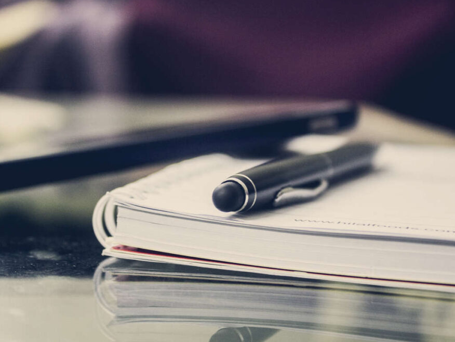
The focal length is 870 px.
In camera coordinates, the rounded pen tip at pixel column 228, row 197 has a depth of 24.1 cm.
In camera coordinates, the surface at column 141, row 245 has a depth of 25.5 cm.
In camera coordinates, the black pen at pixel column 290, row 179 has a depth of 26.1 cm.
In camera coordinates, the pen clip at pixel column 299, row 193 has a depth of 26.3 cm.
In camera coordinates, the surface at column 93, row 282 has a depth of 24.5 cm.
In camera coordinates, the surface at column 192, row 247 has a depth of 24.8 cm.
The camera is separated from the surface at column 319, row 278 by 23.7 cm.
